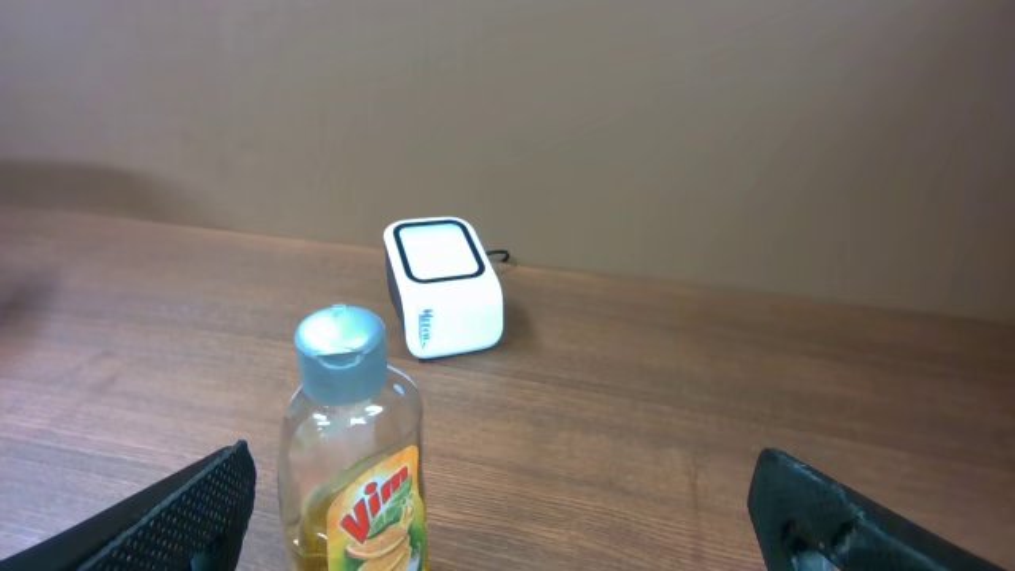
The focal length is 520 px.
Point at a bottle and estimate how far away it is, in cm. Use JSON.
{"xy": [351, 475], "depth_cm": 18.9}
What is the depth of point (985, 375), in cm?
47.0
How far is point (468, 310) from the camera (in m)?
0.447
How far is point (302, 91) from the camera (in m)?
0.599
